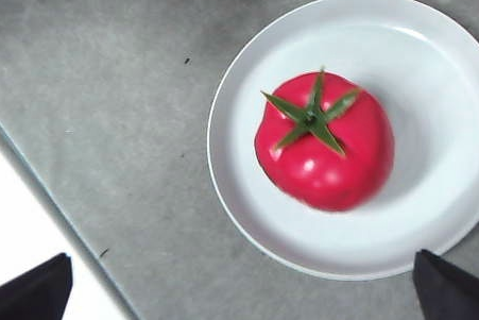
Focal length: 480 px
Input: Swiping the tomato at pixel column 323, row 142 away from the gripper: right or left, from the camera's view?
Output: Right
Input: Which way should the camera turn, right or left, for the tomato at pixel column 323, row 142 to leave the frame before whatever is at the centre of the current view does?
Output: Left
